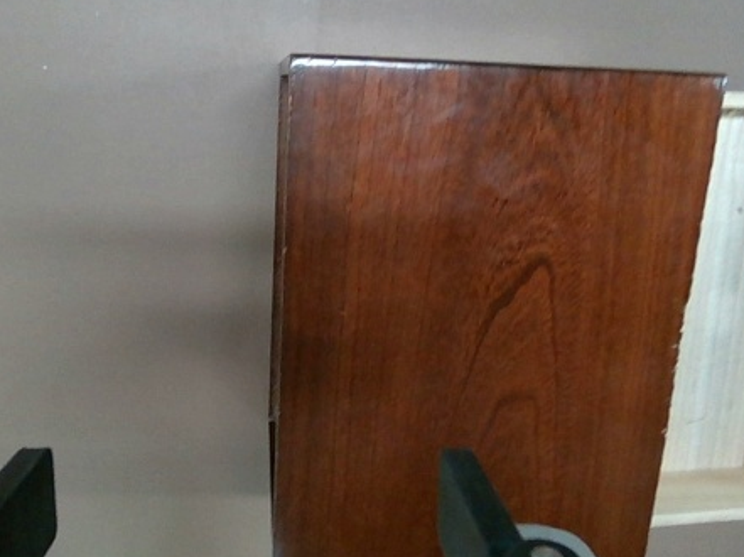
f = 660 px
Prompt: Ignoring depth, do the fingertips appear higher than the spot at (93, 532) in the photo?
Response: yes

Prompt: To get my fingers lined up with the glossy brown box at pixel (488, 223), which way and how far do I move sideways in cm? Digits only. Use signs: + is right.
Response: 12.8

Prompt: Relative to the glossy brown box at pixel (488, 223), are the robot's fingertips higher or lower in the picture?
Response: lower

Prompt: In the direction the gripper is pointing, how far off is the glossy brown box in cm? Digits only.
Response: 22.9

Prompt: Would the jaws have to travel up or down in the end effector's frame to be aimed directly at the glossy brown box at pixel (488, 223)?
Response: up

